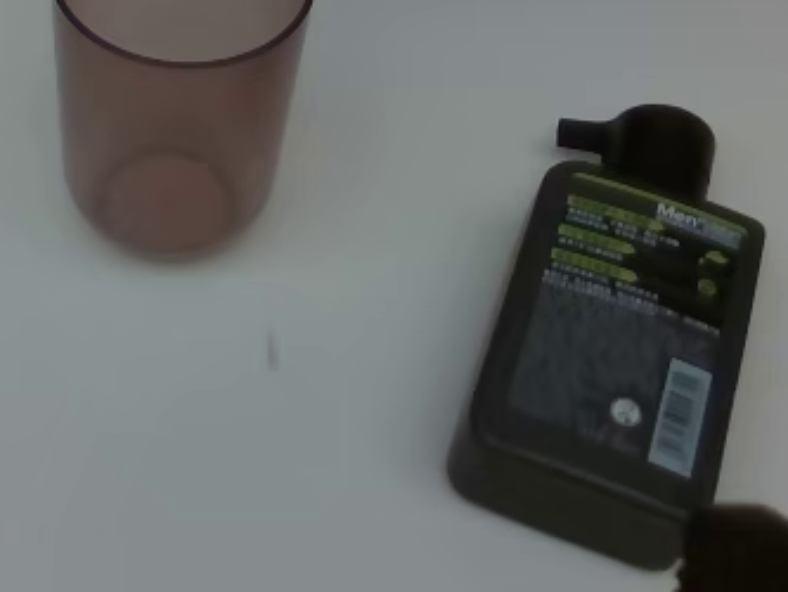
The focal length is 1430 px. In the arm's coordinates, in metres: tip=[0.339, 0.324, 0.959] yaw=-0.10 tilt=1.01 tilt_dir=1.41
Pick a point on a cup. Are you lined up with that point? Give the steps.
Cup: pixel (181, 72)
Where the gripper would land if lowered straight down: below the picture
Error right in the picture ≈ 0.012 m
Error up in the picture ≈ 0.183 m
Picture right, in the arm's axes = (cos(yaw), sin(yaw)) = (cos(-0.10), sin(-0.10)) = (0.995, -0.100)
Picture up, in the arm's axes = (-sin(yaw), cos(yaw)) = (0.100, 0.995)
Move = error right · picture right + error up · picture up = 0.012 · (0.995, -0.100) + 0.183 · (0.100, 0.995) = (0.030, 0.181) m
Target = tip + move = (0.339, 0.324) + (0.030, 0.181) = (0.369, 0.505) m
Distance to move = √(0.030² + 0.181²) = 0.183 m
Lined up (within 0.02 m)? 0.183 ≥ 0.02, so no
